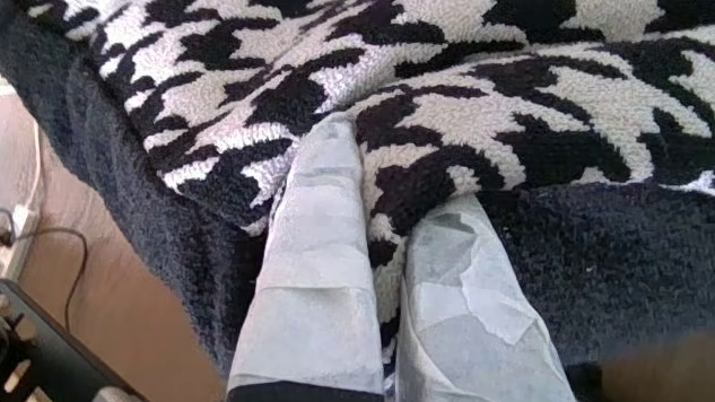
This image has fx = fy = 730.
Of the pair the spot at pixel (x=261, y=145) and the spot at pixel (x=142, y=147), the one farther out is the spot at pixel (x=142, y=147).
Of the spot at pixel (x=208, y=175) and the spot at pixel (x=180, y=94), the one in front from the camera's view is the spot at pixel (x=208, y=175).
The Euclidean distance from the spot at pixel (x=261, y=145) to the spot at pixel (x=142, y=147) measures 4 cm.
